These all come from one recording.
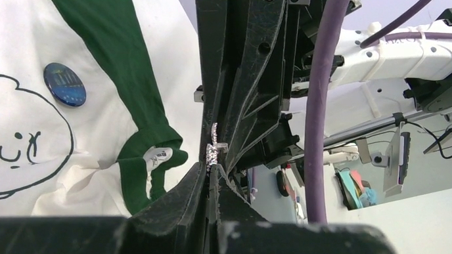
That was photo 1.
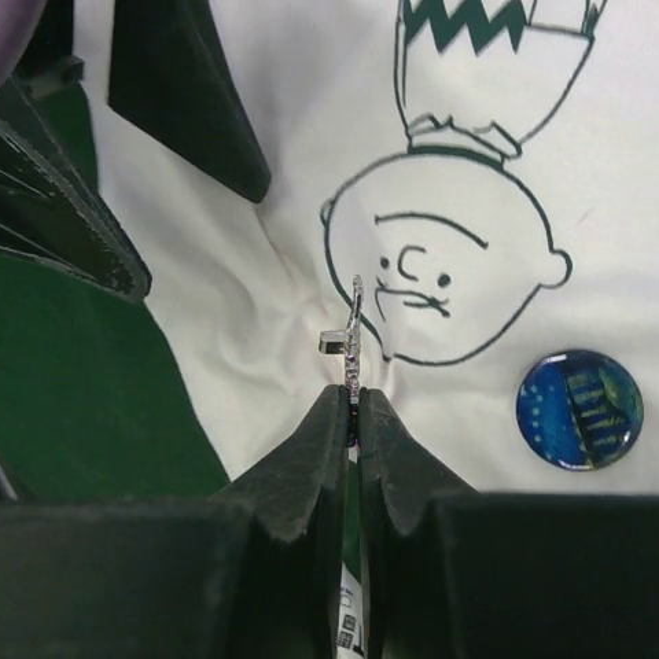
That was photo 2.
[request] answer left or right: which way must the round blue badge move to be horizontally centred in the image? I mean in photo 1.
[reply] Right.
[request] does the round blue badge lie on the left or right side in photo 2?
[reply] Right.
